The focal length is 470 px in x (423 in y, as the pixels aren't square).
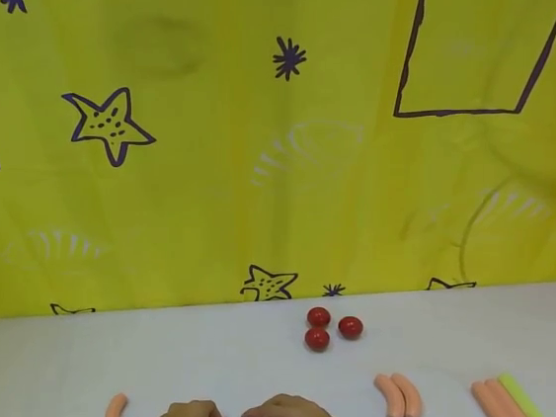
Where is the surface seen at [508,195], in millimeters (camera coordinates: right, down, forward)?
(300, -17, 693)

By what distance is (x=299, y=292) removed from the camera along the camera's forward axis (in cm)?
76.8

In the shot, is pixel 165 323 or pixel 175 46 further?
pixel 165 323

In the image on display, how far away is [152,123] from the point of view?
1.720 ft

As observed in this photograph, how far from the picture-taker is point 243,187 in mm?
615

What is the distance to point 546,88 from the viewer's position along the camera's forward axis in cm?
58.4

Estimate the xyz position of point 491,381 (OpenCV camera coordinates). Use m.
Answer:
(0.262, 0.241, 0.628)

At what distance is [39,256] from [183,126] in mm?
316

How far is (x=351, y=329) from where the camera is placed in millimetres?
696

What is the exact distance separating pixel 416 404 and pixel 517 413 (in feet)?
0.353

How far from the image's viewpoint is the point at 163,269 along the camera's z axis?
0.689 metres

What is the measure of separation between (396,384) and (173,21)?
540 millimetres

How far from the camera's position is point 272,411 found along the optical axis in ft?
1.757

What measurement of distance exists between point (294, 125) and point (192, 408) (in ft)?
1.247

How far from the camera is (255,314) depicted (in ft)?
2.418

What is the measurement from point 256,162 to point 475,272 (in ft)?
1.354

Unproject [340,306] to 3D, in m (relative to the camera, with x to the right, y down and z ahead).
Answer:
(0.095, 0.170, 0.752)

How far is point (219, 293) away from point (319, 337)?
0.570ft

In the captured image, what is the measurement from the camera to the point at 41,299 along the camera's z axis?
700 millimetres
